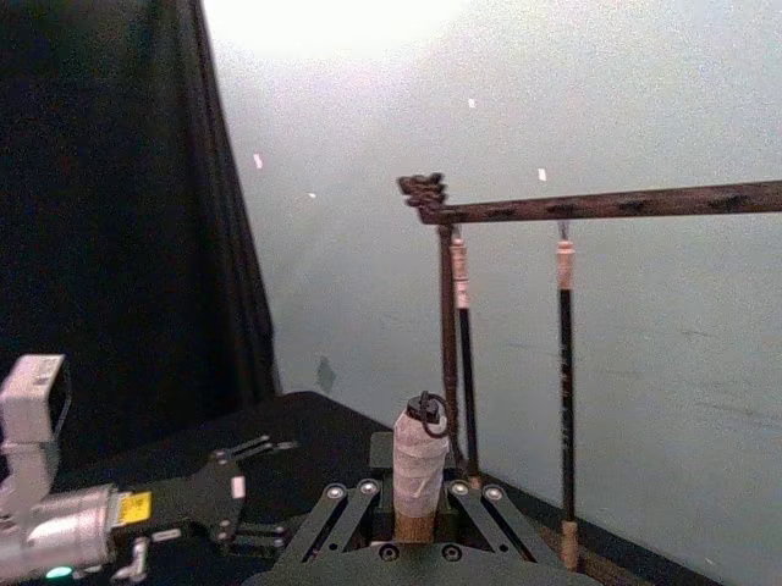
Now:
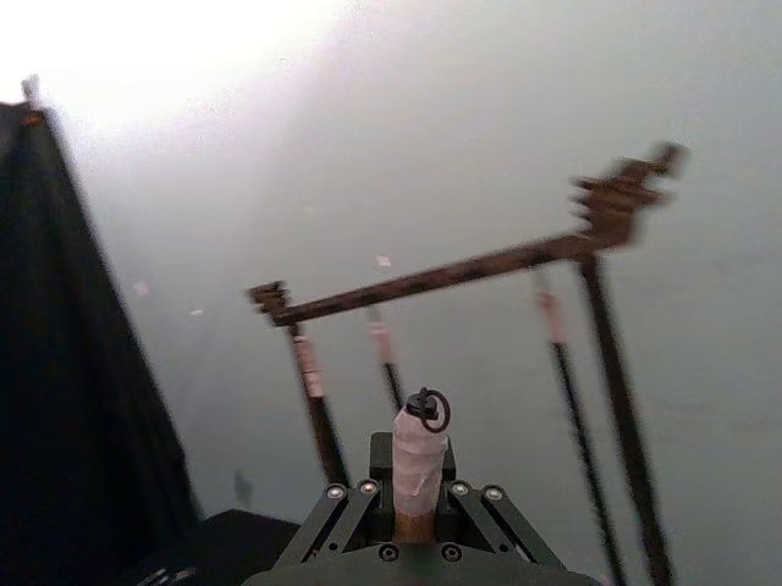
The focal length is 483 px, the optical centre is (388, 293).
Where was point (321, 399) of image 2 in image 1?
[466, 311]
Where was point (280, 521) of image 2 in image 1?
[356, 413]
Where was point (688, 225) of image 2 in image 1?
out of view
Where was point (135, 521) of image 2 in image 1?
[222, 380]
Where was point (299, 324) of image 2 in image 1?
[457, 225]
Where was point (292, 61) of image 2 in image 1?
out of view
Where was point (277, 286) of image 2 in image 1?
[439, 179]
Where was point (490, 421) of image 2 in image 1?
[621, 372]
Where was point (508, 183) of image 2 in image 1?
[742, 103]
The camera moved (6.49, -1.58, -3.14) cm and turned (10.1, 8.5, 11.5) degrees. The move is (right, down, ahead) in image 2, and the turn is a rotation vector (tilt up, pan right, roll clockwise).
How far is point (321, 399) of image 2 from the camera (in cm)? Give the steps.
Same point in image 1: (466, 311)
Lens distortion: small
Without the rotation = (466, 311) rotated by (-10.1, -8.5, -11.5) degrees = (405, 387)
Disparity in x = 405 - 321 = 84 px
Pixels from centre = 405 - 388 = 17 px
Depth = (focal length · move right - pixels from centre · move ahead) / disparity = (483 · 6.49 - 17 · (-3.14)) / 84 = (3134.67 - (-53.38)) / 84 = 3188.05 / 84 = 38.0 cm
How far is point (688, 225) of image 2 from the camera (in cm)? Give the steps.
Same point in image 1: out of view, so can't triangulate
Estimated depth ≈ 34.1 cm
